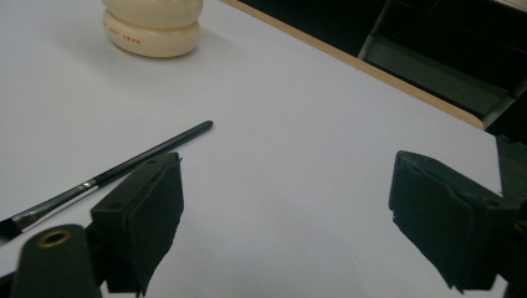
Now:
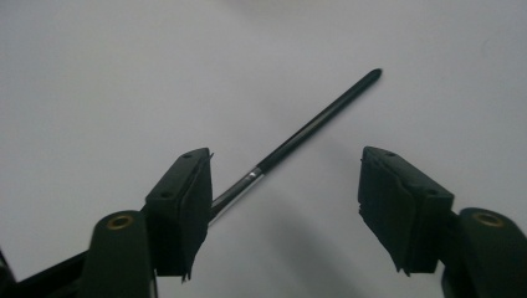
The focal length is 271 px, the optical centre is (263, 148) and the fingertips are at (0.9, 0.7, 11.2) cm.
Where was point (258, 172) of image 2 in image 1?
[92, 183]
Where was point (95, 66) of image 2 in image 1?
out of view
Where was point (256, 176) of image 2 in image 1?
[90, 187]
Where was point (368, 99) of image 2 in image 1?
[201, 139]
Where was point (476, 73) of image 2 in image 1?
[277, 130]
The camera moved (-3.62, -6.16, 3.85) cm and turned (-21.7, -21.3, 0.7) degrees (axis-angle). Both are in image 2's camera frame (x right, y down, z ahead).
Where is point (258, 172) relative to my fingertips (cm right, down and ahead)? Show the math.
Same point in image 1: (92, 183)
Lens distortion: small
With the camera's turn undone = (92, 183) rotated by (21.7, 21.3, -0.7) degrees = (209, 81)
Shift in y = 81 - 172 = -91 px
Pixels from centre = 81 - 148 = -67 px
Depth = (focal length * move down - pixels from centre * move ahead) / shift = (271 * (-6.16) - (-67) * 3.85) / (-91) = (-1669.36 - (-257.95)) / (-91) = -1411.41 / (-91) = 15.5 cm
Right of the camera = (x - centre x) * depth / focal length = (258 - 263) * 15.5 / 271 = -0.3 cm
Down from the camera = (y - centre y) * depth / focal length = (172 - 148) * 15.5 / 271 = 1.4 cm
Offset = (right, down, depth) - fingertips = (-0.3, 1.4, 15.5) - (0.9, 0.7, 11.2) = (-1.2, 0.7, 4.3) cm
Between the fingers? no
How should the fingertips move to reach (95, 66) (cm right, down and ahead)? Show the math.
Same point in image 1: out of view, so can't triangulate
Depth by eye ≈ 19.9 cm
Right of the camera ≈ -12.5 cm
Down from the camera ≈ -6.1 cm
Offset = (right, down, depth) - fingertips = (-12.5, -6.1, 19.9) - (0.9, 0.7, 11.2) = (-13.4, -6.8, 8.7) cm
Between the fingers? no
